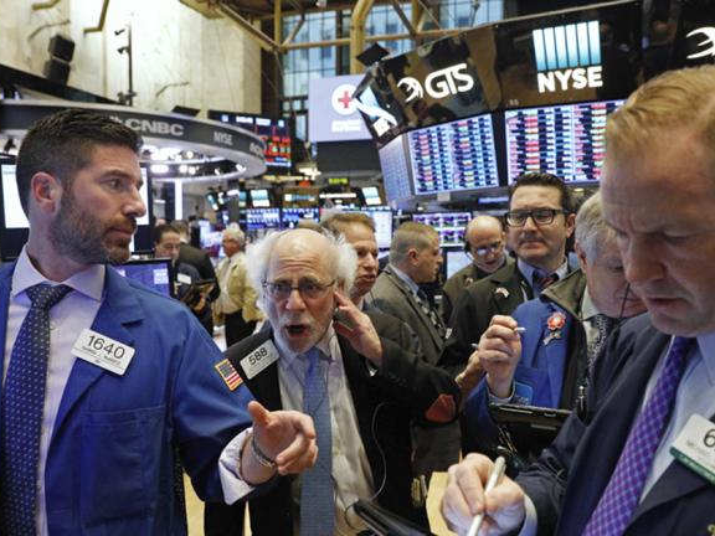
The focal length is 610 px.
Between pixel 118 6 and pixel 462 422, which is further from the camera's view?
pixel 118 6

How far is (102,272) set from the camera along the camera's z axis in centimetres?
162

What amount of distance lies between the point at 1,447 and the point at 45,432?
10 centimetres

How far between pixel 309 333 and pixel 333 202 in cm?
1081

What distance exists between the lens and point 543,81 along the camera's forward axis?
549 centimetres

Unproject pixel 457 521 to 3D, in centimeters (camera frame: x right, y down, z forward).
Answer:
(17, 43, 104)

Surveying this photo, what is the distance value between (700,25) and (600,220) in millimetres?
4048

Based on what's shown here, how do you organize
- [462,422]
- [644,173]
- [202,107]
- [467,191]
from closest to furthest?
[644,173], [462,422], [467,191], [202,107]

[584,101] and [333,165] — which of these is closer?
[584,101]

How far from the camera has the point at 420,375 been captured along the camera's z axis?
1971 mm

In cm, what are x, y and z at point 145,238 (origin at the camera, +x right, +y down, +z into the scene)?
(-145, -20, 417)

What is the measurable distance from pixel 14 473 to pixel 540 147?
5355 millimetres

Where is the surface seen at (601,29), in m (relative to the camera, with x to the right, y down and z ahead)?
(2.01, -1.97, 5.02)

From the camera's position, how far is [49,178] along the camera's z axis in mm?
1594

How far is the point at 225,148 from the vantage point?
34.2 ft

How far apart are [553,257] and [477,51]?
3538mm

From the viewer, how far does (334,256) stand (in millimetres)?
2069

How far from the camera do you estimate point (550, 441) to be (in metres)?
1.67

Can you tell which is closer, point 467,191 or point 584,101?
point 584,101

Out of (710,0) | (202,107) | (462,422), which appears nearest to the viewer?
(462,422)

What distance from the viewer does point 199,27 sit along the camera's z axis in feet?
61.0

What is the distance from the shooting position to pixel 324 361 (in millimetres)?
1994

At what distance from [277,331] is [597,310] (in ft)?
3.36
